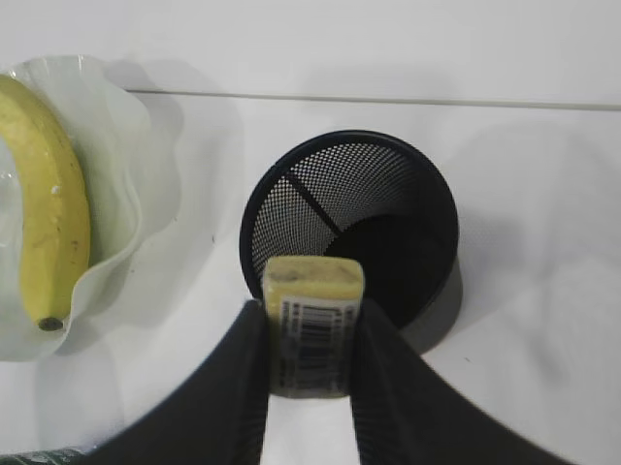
how long the eraser is?
(A) 3.3 cm
(B) 0.3 cm
(C) 0.7 cm
(D) 1.5 cm
(A) 3.3 cm
Quick check: width of the eraser?
(A) 1.8 cm
(B) 0.8 cm
(A) 1.8 cm
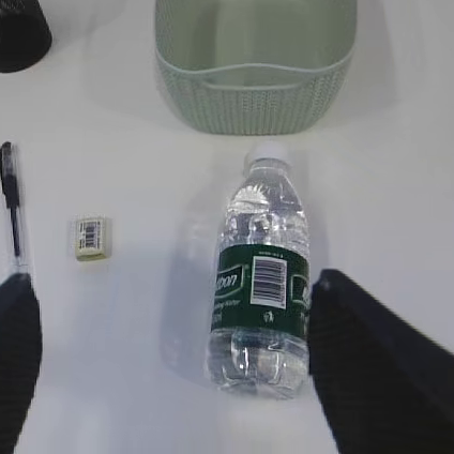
how long the bottle is?
(A) 17.1 cm
(B) 1.9 cm
(C) 8.3 cm
(D) 4.0 cm
(A) 17.1 cm
Quick check: width of the bottle?
(A) 2.9 cm
(B) 5.6 cm
(B) 5.6 cm
